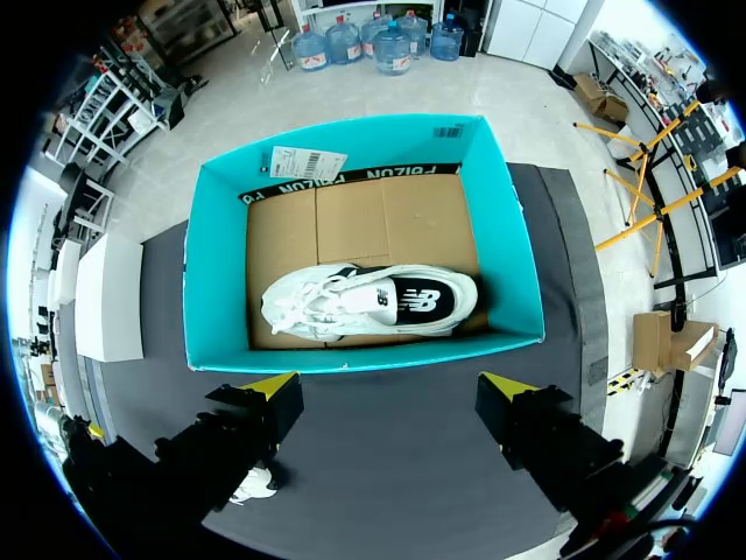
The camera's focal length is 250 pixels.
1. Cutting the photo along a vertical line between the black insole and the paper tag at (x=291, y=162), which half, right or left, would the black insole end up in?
right
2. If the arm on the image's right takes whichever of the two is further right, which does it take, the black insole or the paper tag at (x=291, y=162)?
the black insole
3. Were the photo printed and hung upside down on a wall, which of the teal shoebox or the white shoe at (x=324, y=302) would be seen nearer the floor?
the teal shoebox
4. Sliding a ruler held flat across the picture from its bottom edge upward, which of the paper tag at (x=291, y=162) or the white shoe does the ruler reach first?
the white shoe
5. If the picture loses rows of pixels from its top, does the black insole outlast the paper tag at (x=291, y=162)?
yes
